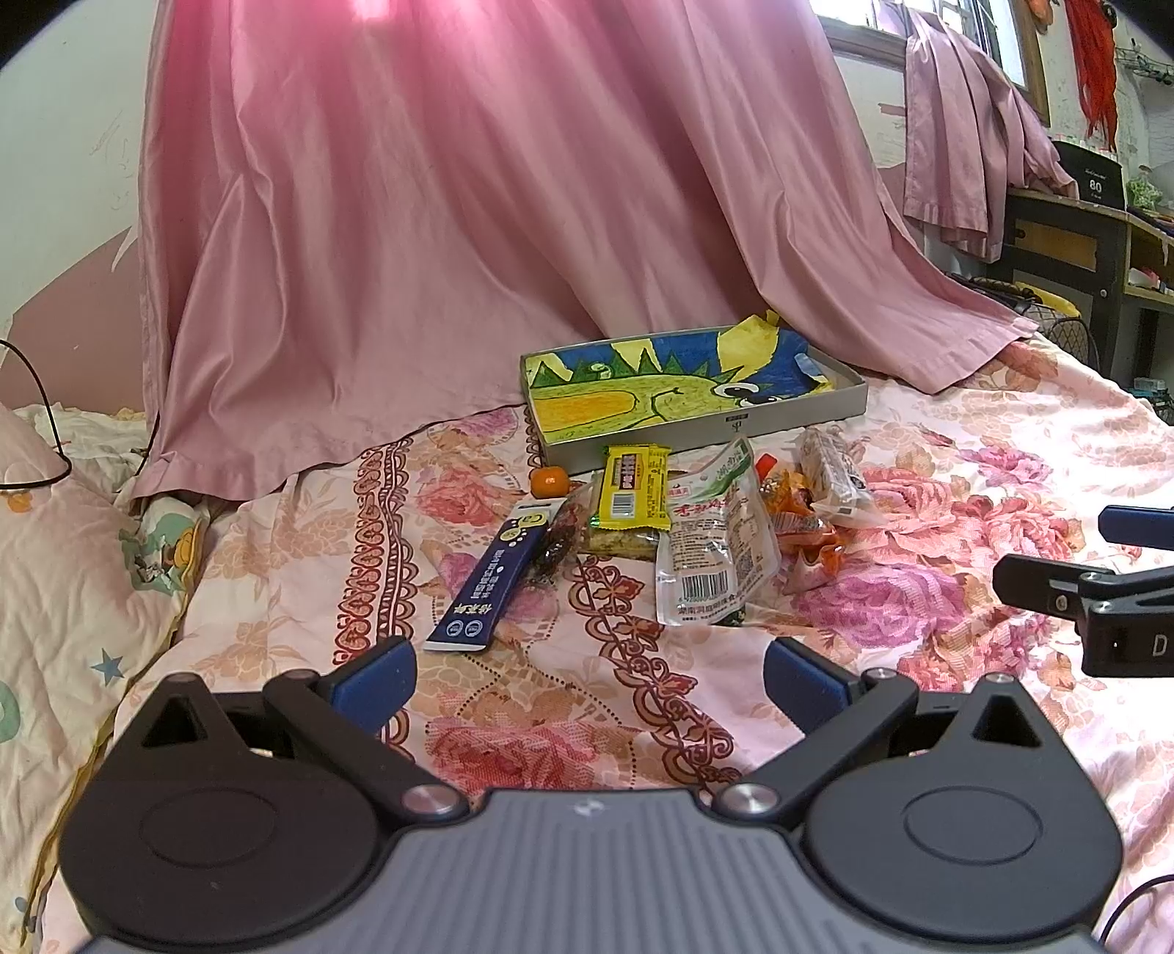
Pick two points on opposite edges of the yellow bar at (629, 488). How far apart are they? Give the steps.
Physical span ≈ 5.0 cm
Edge pixels: (602, 488), (667, 488)
Span in the image = 667 - 602 = 65 px
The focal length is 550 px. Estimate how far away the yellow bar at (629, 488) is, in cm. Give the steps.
Distance from the camera = focal length · physical span / span in the image = 550 · 5.0 / 65 = 42.3 cm
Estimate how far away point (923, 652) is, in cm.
27.9
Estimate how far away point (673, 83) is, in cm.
52.2
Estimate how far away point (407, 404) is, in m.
0.63
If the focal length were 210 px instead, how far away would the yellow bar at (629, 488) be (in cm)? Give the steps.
Distance from the camera = focal length · physical span / span in the image = 210 · 5.0 / 65 = 16.2 cm
